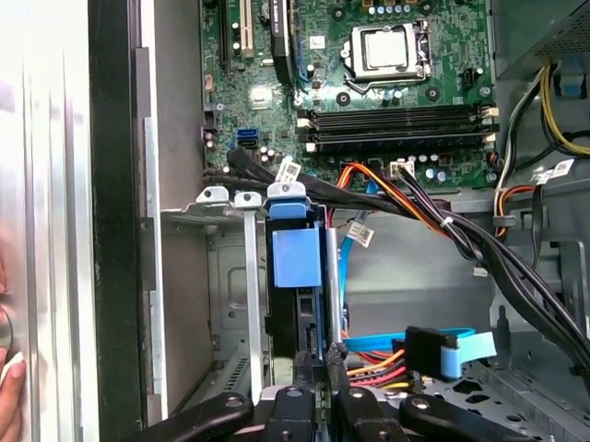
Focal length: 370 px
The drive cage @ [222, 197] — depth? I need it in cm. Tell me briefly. I'd estimate 16.6 cm.
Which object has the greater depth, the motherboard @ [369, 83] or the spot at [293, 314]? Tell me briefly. I think the motherboard @ [369, 83].
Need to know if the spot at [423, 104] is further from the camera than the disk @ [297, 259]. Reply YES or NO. YES
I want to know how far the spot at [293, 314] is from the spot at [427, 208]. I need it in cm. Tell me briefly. Best guess: 13.2 cm.
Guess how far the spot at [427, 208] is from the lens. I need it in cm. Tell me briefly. The camera is 24.8 cm from the spot at [427, 208].
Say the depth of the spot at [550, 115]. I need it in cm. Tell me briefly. Approximately 27.4 cm.
